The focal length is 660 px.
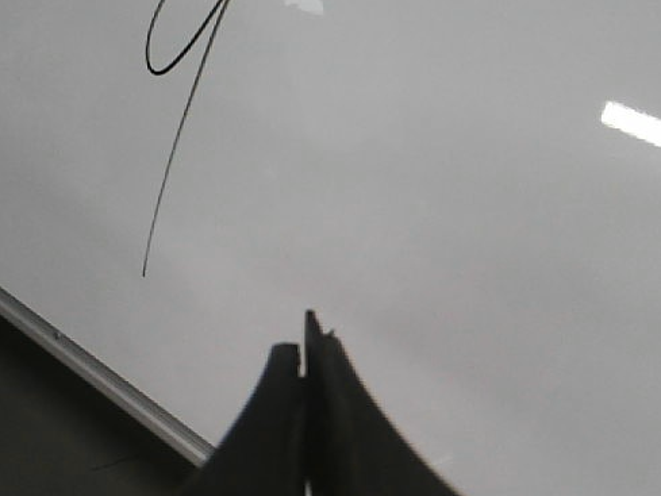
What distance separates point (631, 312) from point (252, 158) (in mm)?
216

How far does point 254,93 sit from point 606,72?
18.9 cm

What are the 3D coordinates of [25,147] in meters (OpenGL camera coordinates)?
(-0.219, 0.072, -0.466)

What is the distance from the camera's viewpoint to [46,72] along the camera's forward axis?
0.45 meters

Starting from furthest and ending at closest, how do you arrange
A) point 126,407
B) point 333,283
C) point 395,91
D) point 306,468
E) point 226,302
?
1. point 126,407
2. point 226,302
3. point 333,283
4. point 395,91
5. point 306,468

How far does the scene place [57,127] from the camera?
17.80 inches

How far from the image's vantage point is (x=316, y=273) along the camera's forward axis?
1.256ft

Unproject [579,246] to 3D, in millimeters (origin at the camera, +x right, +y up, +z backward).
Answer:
(118, 1, -325)

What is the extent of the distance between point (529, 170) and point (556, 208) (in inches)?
0.87

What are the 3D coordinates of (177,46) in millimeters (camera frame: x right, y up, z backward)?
(-96, 126, -408)

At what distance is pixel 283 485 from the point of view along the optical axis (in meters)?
0.07

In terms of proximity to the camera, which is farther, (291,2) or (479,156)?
(291,2)

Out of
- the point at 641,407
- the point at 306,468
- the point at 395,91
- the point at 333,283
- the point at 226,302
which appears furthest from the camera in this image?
the point at 226,302

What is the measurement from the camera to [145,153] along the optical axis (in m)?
0.42

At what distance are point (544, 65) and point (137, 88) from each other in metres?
0.25

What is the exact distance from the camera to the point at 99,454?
1034 mm

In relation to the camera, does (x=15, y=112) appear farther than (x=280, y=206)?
Yes

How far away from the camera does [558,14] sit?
319 millimetres

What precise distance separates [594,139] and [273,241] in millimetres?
180

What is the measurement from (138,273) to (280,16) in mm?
189

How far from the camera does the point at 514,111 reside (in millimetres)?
331

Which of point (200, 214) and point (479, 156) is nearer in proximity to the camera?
point (479, 156)

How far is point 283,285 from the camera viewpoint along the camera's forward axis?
39.2 cm
